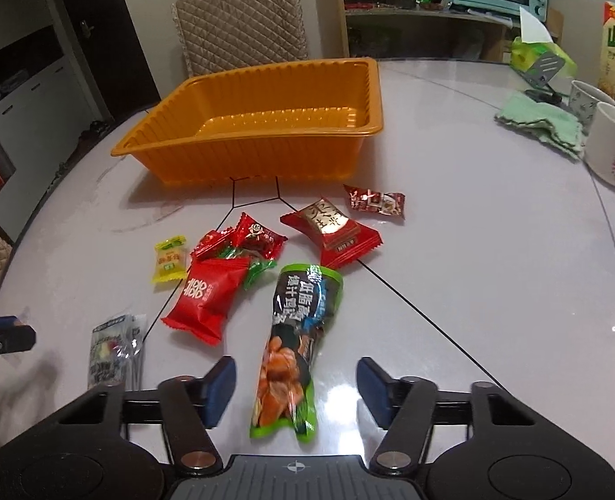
Input: Could you work out the distance between the silver packet @ (116, 348) and the red pillow pack @ (207, 299)? No need to be exact.
Output: 8 centimetres
Input: distance from camera to the dark red candy @ (377, 201)? No need to be exact.
Output: 27 centimetres
Input: Please report the distance between the lens and the red-and-gold pack @ (332, 230). No need to be exact.
Output: 24 centimetres
Input: I need to know: is the silver packet @ (116, 348) nearer the camera than the yellow candy @ (170, 261) is? Return a boolean.
Output: true
Input: The green cloth @ (542, 123) and the red pillow pack @ (207, 299): which is further from the camera?
Output: the green cloth
Input: depth of pixel (166, 262) relative to pixel (466, 313), how much more
No need to be exact.
Output: 5 centimetres
Input: How far off is the long green snack pouch @ (297, 341) from whoever took this picture? No need to be exact.
Output: 19 centimetres
